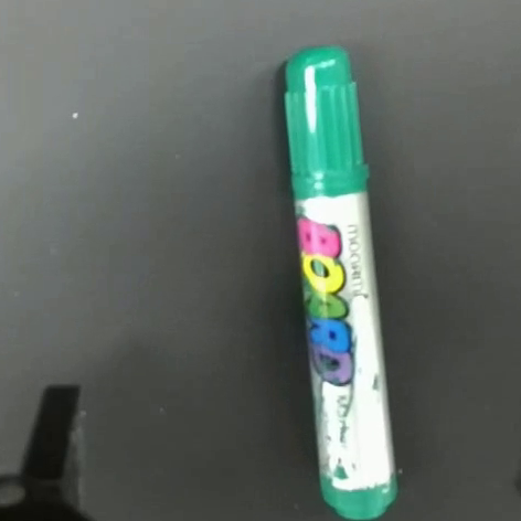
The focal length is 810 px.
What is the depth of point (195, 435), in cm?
22.5
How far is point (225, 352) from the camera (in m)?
0.22
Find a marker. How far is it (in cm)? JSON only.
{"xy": [352, 443], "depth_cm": 20.6}
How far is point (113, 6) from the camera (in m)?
0.19
